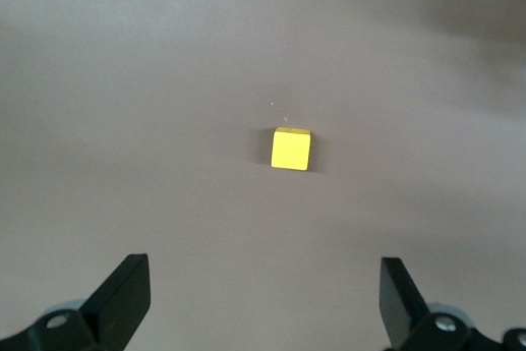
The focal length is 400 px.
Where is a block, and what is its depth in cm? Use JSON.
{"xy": [290, 149], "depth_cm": 53.5}
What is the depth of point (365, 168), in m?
0.583
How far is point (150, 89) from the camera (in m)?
0.577
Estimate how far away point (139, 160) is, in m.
0.592
